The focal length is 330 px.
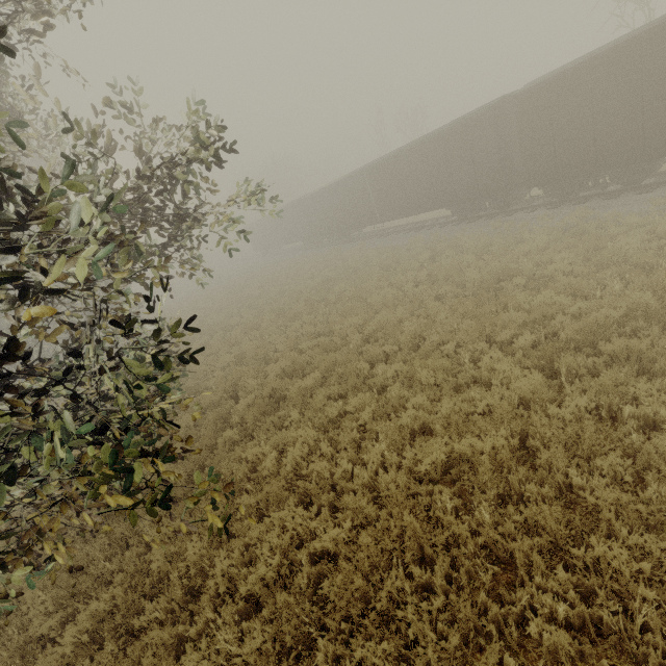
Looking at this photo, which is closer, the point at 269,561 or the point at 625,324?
the point at 269,561

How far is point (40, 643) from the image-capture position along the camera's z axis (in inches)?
206

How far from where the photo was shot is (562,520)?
12.6 ft

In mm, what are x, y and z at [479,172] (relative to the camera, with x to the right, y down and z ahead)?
(6956, -7650, 15844)

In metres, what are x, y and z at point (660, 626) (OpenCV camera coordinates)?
(2.85, 2.56, 2.90)

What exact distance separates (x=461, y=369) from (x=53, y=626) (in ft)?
28.1

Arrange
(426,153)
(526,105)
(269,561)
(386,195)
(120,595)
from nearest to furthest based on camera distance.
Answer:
(269,561) < (120,595) < (526,105) < (426,153) < (386,195)

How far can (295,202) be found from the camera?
103 ft

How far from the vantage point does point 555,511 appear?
382 centimetres

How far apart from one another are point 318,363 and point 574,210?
40.1 feet

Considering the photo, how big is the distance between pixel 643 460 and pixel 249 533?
5.85 meters

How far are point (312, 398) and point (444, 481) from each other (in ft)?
14.1

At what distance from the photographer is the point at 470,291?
36.5ft

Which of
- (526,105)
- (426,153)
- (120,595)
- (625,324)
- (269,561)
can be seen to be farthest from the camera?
(426,153)

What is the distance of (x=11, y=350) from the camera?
258 cm

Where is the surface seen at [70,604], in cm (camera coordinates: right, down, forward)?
(-429, 443, 544)

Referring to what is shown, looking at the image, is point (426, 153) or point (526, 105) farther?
point (426, 153)

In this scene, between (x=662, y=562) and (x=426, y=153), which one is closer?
(x=662, y=562)

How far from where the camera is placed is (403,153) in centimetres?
1880

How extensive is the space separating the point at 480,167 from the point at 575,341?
12.1 m

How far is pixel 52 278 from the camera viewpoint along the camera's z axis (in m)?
2.01

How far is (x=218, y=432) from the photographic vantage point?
8430mm

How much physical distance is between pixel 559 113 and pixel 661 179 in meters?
4.50
